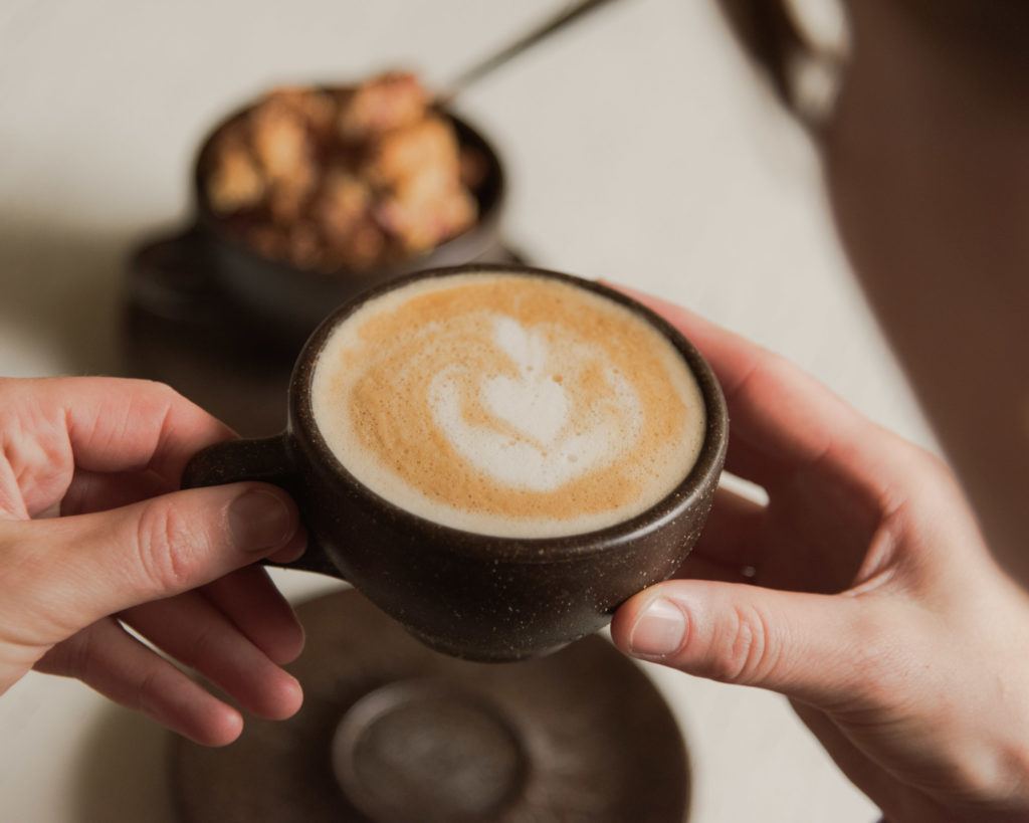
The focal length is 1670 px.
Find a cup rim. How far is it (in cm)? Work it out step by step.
Pixel: (522, 545)
Edges: (290, 399), (723, 464)
Size in pixels = sqrt((723 - 290)**2 + (464 - 399)**2) = 438 px
Actual size ~ 9.2 cm
Depth = focal length * actual size / size in pixels = 1670 * 9.2 / 438 = 35.1 cm
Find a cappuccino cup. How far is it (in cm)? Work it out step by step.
Pixel: (491, 453)
Edges: (200, 453), (723, 453)
Size in pixels = 723 - 200 = 523 px
Actual size ~ 11.4 cm
Depth = focal length * actual size / size in pixels = 1670 * 11.4 / 523 = 36.4 cm
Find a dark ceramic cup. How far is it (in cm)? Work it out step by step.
Pixel: (459, 562)
Edges: (183, 483), (685, 554)
Size in pixels = sqrt((685 - 183)**2 + (554 - 483)**2) = 507 px
Actual size ~ 10.6 cm
Depth = focal length * actual size / size in pixels = 1670 * 10.6 / 507 = 34.9 cm
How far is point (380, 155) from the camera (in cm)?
53.8
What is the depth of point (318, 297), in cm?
51.7
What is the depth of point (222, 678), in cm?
43.3
